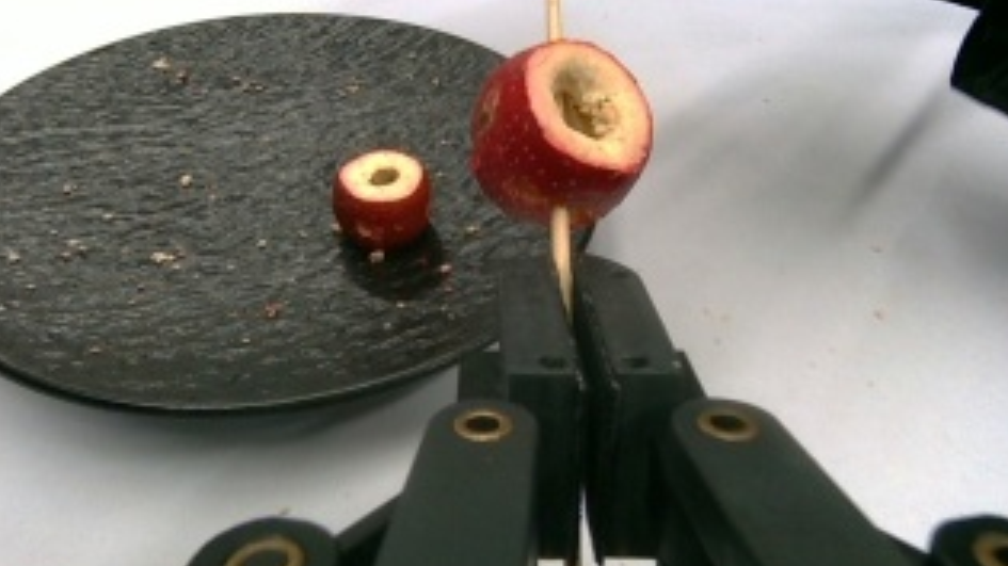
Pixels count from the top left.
Operator: Suppose I mirror this picture across its horizontal axis. Would the plate at (136, 260) then appear on the right or left?
[A] right
[B] left
Robot: [B] left
Operator: Compared with the left side of the image, does the right side show more or less of the plate at (136, 260)?
[A] more
[B] less
Robot: [B] less
